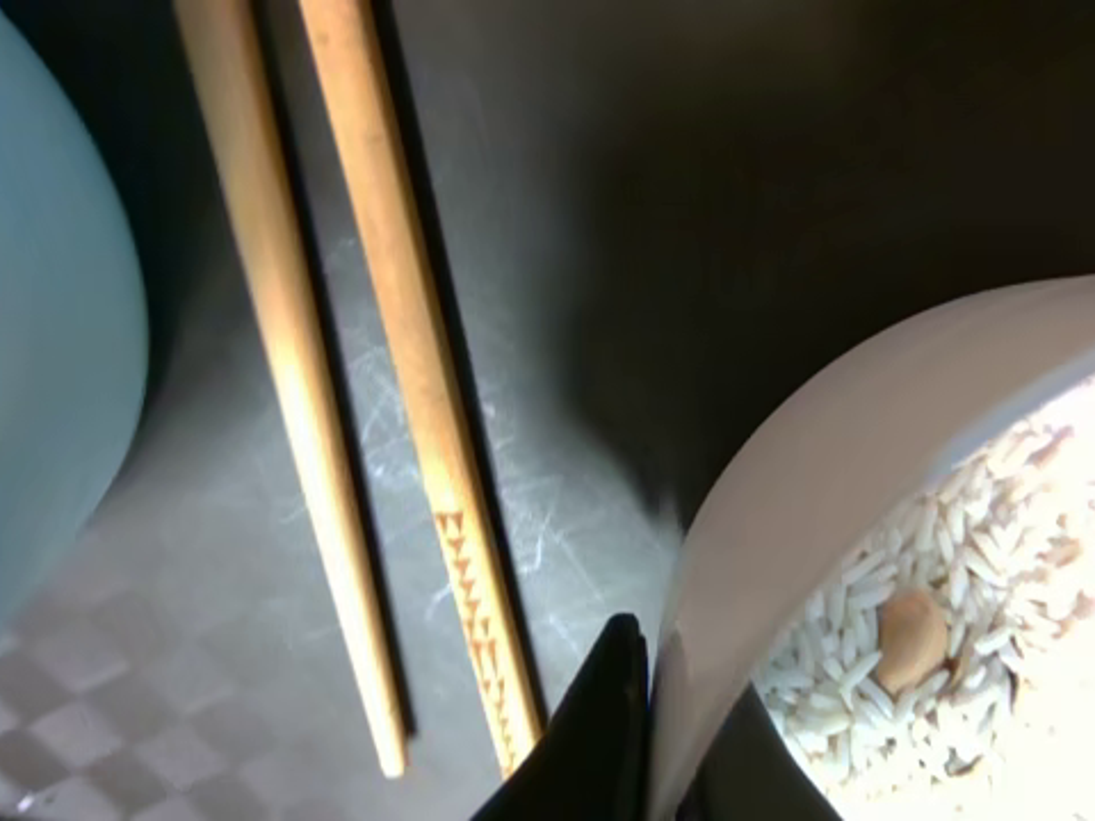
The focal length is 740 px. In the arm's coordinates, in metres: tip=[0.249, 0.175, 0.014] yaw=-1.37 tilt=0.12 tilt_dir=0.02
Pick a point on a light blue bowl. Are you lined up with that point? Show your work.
Light blue bowl: at (37, 315)
Where the gripper would land: (649, 580)
Gap right in the image ≈ -0.062 m
Gap up in the image ≈ 0.048 m
Image right, in the arm's axes = (cos(yaw), sin(yaw)) = (cos(-1.37), sin(-1.37)) = (0.199, -0.980)
Image up, in the arm's axes = (-sin(yaw), cos(yaw)) = (0.980, 0.199)
Move = gap right × image right + gap up × image up = -0.062 × (0.199, -0.980) + 0.048 × (0.980, 0.199) = (0.035, 0.070) m
Target = tip + move = (0.249, 0.175) + (0.035, 0.070) = (0.284, 0.245) m
Distance to move = √(0.035² + 0.070²) = 0.078 m
Lined up (within 0.02 m)? 0.078 ≥ 0.02, so no
